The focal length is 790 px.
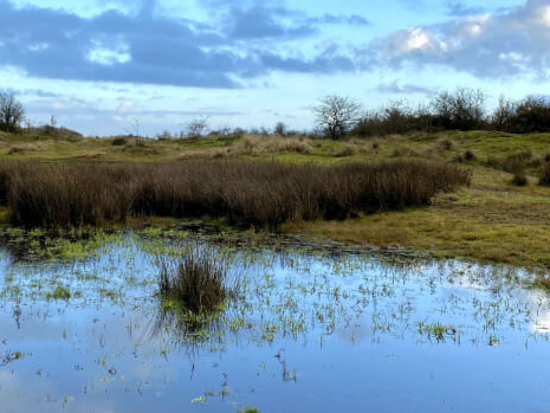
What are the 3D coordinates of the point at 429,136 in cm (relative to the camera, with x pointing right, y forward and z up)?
(924, 4791, 423)

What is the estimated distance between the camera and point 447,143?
135ft

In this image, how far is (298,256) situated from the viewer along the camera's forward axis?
1346cm

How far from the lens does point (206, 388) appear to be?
651 centimetres

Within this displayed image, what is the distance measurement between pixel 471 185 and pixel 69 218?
14.2 metres

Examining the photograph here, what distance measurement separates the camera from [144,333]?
8200mm

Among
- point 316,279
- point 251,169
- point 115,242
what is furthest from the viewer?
point 251,169

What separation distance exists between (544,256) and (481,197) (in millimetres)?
8818

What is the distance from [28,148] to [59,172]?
26.5 metres

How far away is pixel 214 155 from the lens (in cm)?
3725

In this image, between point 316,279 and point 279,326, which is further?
point 316,279

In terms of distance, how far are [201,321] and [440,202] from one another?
41.6 feet

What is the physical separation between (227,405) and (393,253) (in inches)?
320

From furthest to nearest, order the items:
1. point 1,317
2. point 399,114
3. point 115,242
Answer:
1. point 399,114
2. point 115,242
3. point 1,317

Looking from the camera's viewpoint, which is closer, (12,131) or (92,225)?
(92,225)

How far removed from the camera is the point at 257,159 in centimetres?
3486

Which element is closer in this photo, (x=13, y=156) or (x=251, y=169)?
(x=251, y=169)

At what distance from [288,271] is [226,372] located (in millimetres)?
5013

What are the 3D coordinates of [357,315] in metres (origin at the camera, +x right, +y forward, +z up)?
(0.93, 9.22, -1.24)

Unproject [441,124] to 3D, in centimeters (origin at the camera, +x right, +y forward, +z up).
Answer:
(1110, 5346, 551)

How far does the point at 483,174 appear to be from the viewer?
98.4ft

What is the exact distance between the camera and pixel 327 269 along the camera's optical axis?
12247 mm

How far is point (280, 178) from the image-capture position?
67.5 ft
